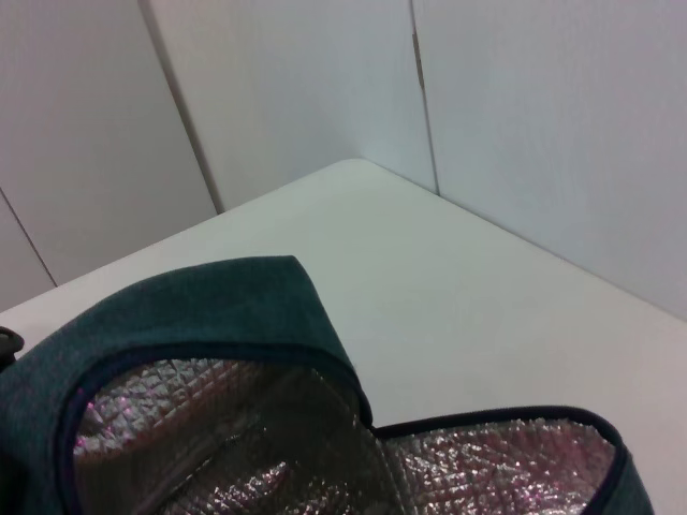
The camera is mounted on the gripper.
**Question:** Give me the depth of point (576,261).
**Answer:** Roughly 46.1cm.

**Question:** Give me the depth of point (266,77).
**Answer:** Roughly 76.7cm.

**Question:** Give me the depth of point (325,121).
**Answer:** Roughly 68.7cm.

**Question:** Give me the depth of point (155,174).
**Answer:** Roughly 138.2cm.

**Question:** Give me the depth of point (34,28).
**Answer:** Roughly 118.4cm.

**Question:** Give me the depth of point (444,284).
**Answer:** Roughly 48.0cm.

